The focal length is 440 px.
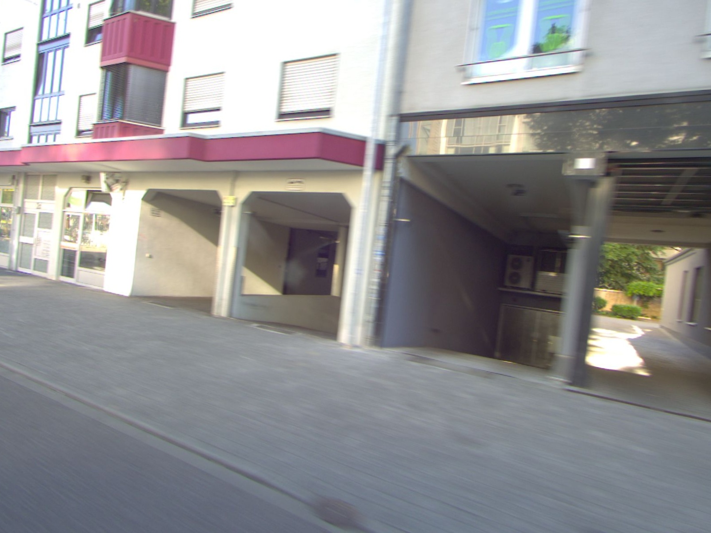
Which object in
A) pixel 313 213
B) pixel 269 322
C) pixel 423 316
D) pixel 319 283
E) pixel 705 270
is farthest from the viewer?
pixel 319 283

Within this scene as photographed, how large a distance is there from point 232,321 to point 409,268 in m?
4.16

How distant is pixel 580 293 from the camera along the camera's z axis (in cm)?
817

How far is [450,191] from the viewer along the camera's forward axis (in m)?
10.9

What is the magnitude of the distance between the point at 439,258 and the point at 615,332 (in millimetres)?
12662

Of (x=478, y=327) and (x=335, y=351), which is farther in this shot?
(x=478, y=327)

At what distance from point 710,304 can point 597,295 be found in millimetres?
10770

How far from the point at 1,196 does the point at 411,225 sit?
1602 cm

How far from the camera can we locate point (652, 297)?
39.7m

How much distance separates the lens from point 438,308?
11455mm

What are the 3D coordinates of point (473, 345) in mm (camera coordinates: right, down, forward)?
(4067, 2649, 15260)

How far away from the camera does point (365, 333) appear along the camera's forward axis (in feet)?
27.6

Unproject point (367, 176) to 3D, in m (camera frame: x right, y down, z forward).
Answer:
(0.22, -1.57, 8.05)

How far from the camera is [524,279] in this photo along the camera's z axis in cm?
1775

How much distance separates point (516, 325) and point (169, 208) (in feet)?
46.7

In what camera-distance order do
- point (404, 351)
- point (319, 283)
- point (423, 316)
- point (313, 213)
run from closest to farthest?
point (404, 351)
point (423, 316)
point (313, 213)
point (319, 283)

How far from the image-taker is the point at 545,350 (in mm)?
18118

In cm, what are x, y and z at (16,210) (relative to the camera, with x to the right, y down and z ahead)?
(-1187, -189, 1504)

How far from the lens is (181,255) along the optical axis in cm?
1344

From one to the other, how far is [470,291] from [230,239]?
781cm

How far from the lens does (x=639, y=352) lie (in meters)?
13.4

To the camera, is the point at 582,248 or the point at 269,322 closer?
the point at 582,248

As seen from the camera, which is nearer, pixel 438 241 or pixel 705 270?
pixel 438 241
